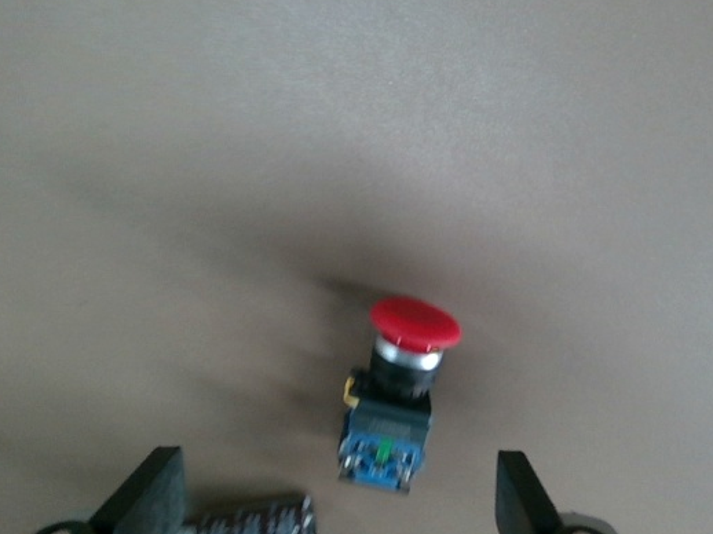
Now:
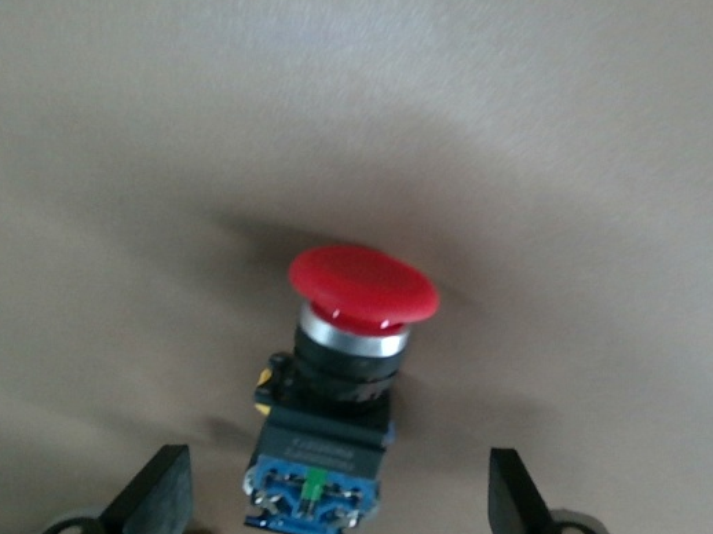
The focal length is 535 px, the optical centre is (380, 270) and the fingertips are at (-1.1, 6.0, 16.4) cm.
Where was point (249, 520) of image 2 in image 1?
[341, 476]
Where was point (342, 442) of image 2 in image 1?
[402, 422]
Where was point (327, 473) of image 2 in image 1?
[392, 443]
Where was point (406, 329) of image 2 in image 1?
[441, 352]
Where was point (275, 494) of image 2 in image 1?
[359, 458]
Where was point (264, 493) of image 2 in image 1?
[352, 457]
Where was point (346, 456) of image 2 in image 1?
[405, 431]
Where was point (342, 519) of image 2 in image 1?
[400, 475]
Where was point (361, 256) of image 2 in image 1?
[414, 304]
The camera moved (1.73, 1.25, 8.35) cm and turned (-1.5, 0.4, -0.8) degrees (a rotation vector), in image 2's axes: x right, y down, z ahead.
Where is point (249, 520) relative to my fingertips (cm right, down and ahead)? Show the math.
Match in image 1: (341, 476)
Lens distortion: small
Without the rotation = (341, 476) rotated by (1.5, -0.4, 0.8) degrees = (335, 460)
Parallax in x = 335 − 249 = 86 px
Pixels from centre = 335 − 380 = -45 px
Depth = (focal length × move right − pixels from centre × move ahead) / parallax = (535 × 1.73 − (-45) × 8.35) / 86 = (925.55 − (-375.75)) / 86 = 1301.3 / 86 = 15.1 cm
Right of the camera = (x − centre x) × depth / focal length = (249 − 380) × 15.1 / 535 = -3.7 cm
Down from the camera = (y − centre y) × depth / focal length = (520 − 270) × 15.1 / 535 = 7.1 cm
From the fingertips = (right, down, depth) − fingertips = (-3.7, 7.1, 15.1) − (-1.1, 6.0, 16.4) = (-2.6, 1.1, -1.3) cm
Between the fingers? maybe
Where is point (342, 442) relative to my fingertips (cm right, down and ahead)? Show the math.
Match in image 1: (402, 422)
Lens distortion: small
Without the rotation = (402, 422) rotated by (1.5, -0.4, 0.8) degrees = (396, 407)
Parallax in x = 396 − 342 = 54 px
Pixels from centre = 396 − 380 = 16 px
Depth = (focal length × move right − pixels from centre × move ahead) / parallax = (535 × 1.73 − 16 × 8.35) / 54 = (925.55 − 133.6) / 54 = 791.95 / 54 = 14.7 cm
Right of the camera = (x − centre x) × depth / focal length = (342 − 380) × 14.7 / 535 = -1.0 cm
Down from the camera = (y − centre y) × depth / focal length = (442 − 270) × 14.7 / 535 = 4.7 cm
From the fingertips = (right, down, depth) − fingertips = (-1.0, 4.7, 14.7) − (-1.1, 6.0, 16.4) = (0.1, -1.3, -1.7) cm
Between the fingers? maybe
